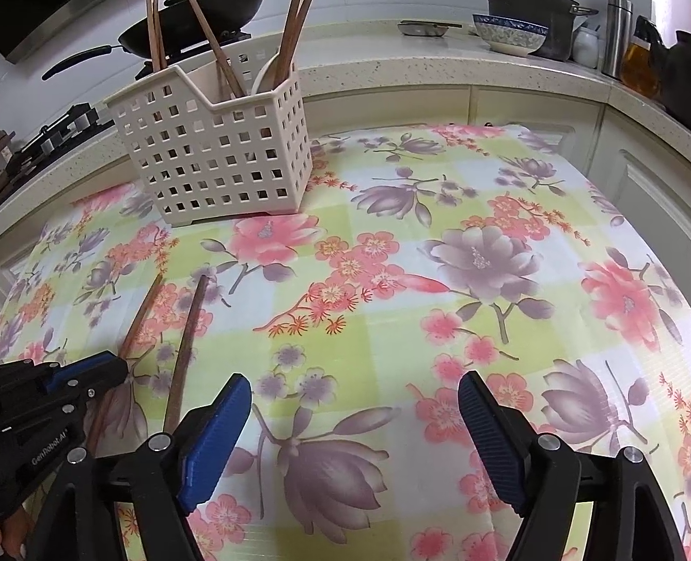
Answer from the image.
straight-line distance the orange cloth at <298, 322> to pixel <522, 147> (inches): Can't see any orange cloth.
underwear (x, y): Underwear not found.
distance pixel <416, 187> to the basket at <219, 151> (inches): 6.7
